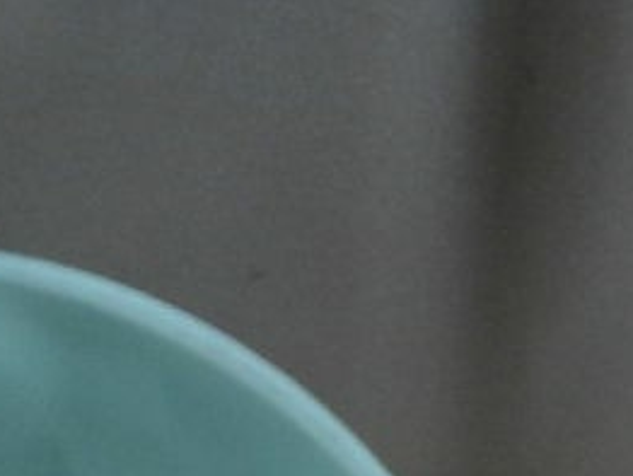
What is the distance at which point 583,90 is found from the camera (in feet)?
0.58

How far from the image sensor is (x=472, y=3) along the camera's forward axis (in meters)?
0.18

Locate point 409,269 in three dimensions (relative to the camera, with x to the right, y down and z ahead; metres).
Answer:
(0.014, 0.005, 0.173)

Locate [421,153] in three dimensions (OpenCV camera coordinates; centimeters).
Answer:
(1.6, -1.3, 17.4)

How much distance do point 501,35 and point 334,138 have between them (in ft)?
0.10

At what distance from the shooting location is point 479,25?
0.18m

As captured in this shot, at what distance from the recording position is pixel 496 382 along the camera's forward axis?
0.568 ft

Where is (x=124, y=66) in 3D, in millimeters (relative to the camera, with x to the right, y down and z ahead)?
(-29, -26, 173)

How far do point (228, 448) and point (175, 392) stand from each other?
1.1cm

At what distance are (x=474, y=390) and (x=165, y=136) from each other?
0.06 m

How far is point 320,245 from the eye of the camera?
6.80 inches

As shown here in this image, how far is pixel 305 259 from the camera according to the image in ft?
0.57

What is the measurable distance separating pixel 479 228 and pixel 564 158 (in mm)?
17

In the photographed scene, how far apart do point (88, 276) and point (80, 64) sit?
33mm

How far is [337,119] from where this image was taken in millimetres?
174

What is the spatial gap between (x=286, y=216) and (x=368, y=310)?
1.9cm

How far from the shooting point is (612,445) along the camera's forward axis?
173mm

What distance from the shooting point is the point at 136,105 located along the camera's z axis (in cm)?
17.2
